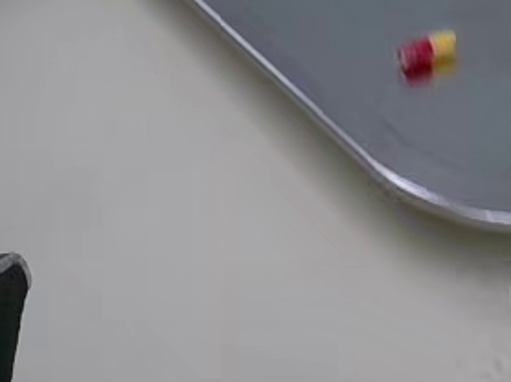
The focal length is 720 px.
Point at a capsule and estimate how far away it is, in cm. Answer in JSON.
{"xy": [434, 48], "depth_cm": 22.4}
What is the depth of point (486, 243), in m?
0.176
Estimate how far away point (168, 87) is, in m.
0.247
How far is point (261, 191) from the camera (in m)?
0.204
